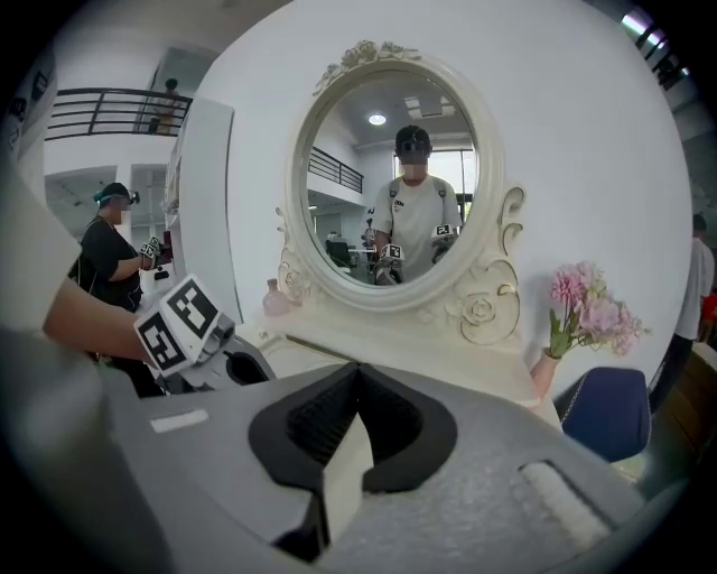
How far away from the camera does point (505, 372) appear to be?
22.7 centimetres

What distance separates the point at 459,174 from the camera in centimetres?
27.4

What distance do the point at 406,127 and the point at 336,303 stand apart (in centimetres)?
46.1

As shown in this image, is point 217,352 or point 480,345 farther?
point 480,345

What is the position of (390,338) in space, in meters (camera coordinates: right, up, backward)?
(0.071, -0.124, -0.370)

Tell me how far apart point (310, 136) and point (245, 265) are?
24.27 inches

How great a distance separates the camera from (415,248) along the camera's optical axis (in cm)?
35.7

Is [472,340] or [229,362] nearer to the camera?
[229,362]

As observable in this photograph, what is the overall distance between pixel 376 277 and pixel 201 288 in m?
0.342

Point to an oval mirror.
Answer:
(387, 186)

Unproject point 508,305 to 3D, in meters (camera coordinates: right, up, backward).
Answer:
(0.274, -0.041, -0.252)

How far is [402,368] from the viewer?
0.273 metres

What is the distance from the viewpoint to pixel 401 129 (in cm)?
29.7

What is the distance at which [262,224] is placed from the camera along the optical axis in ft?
1.870

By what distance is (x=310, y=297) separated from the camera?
1.635ft

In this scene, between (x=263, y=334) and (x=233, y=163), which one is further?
(x=233, y=163)

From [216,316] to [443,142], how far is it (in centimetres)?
48.0

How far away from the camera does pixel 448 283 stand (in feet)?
0.983
